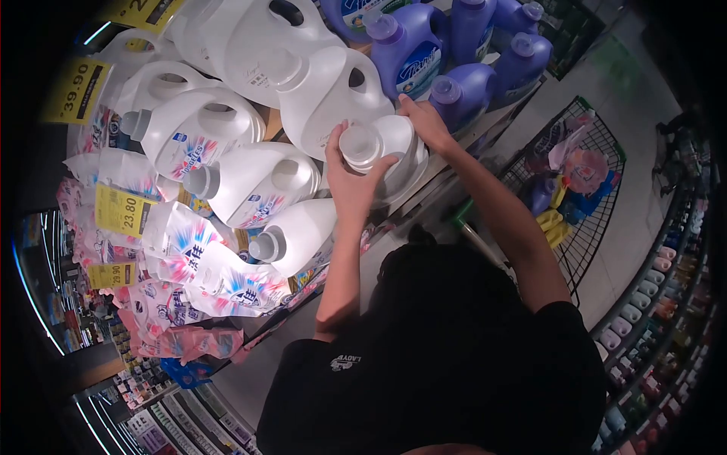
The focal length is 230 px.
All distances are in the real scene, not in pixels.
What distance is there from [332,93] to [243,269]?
0.425m

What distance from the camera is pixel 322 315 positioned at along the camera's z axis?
417mm

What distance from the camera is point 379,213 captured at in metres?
0.660

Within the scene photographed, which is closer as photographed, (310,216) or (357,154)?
(357,154)

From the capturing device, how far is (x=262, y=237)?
39.4 cm

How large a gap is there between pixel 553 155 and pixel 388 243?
41.25 inches

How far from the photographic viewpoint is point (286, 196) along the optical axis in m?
0.499

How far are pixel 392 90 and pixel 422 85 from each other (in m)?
0.081

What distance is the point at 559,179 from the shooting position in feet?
2.206

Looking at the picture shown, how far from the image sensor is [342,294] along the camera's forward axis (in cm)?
41.0

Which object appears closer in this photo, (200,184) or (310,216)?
(200,184)

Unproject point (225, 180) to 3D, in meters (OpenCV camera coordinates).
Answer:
(-0.270, -0.113, 0.362)

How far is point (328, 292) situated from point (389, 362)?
4.775 feet

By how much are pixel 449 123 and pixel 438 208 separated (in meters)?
1.036

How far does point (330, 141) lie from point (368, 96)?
166mm

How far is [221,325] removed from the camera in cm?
81.2

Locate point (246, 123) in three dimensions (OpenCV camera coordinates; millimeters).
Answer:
(-275, -259, 412)

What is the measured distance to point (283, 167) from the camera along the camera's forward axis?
0.493 metres

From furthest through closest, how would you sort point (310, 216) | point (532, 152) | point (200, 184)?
point (532, 152) > point (310, 216) > point (200, 184)

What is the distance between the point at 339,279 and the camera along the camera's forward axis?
403 millimetres

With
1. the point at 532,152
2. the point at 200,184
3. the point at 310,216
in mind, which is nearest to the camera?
the point at 200,184

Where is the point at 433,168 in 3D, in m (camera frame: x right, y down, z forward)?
(0.177, -0.207, 0.622)

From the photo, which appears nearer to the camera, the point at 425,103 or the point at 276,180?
the point at 425,103
